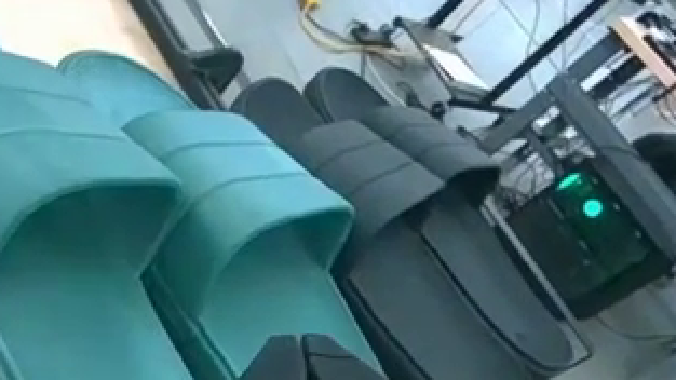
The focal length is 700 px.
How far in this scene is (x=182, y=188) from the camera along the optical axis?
0.834 ft

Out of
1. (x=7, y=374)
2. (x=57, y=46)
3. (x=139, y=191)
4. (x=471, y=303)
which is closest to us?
(x=7, y=374)

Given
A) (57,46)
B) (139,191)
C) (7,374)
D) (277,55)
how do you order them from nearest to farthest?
(7,374), (139,191), (57,46), (277,55)

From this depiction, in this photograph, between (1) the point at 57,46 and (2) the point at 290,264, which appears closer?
(2) the point at 290,264

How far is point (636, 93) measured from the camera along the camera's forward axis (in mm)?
3230

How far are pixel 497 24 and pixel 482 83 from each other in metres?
0.316

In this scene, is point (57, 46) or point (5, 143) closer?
point (5, 143)

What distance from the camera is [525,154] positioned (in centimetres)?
325.9

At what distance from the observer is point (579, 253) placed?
2.949 meters

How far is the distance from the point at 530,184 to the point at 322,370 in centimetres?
320.1

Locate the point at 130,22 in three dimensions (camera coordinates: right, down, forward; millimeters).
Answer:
(-208, -167, 692)

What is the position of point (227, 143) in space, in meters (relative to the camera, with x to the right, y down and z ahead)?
(-0.048, -0.019, 0.297)

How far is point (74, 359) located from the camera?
0.194 m

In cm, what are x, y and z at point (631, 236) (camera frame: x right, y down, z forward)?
(110.2, 18.5, 285.9)

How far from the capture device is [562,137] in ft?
10.340

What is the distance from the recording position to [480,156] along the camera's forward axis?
1.547 feet

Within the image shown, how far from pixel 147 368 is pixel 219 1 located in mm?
2711

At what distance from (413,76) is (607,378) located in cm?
156.1

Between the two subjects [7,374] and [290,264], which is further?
[290,264]

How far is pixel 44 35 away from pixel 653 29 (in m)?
2.953

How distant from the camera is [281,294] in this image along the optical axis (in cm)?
30.8

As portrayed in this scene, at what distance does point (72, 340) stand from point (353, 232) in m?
0.171

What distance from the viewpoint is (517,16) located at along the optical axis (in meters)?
3.651
